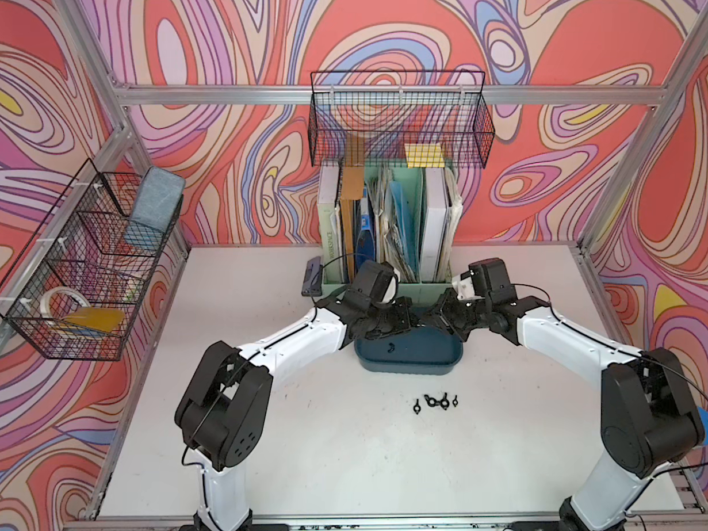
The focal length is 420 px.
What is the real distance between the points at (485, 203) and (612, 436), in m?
0.78
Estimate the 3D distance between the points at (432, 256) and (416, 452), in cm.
45.5
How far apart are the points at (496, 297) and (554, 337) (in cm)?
14.9
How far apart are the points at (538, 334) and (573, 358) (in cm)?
6.5
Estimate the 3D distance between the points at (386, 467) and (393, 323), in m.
0.30
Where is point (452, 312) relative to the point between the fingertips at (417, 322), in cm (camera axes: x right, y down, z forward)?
5.8, -2.6, -8.0
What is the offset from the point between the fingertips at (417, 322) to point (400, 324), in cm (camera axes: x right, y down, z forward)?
-4.3, -0.5, -9.3
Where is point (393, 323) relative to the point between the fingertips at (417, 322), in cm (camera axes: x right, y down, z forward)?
-5.8, -0.8, -9.9
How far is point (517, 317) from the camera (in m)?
0.66
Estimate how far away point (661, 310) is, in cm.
95.6
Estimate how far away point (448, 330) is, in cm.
84.5
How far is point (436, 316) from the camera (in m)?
0.81
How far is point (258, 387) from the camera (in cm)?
48.3
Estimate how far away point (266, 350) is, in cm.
53.8
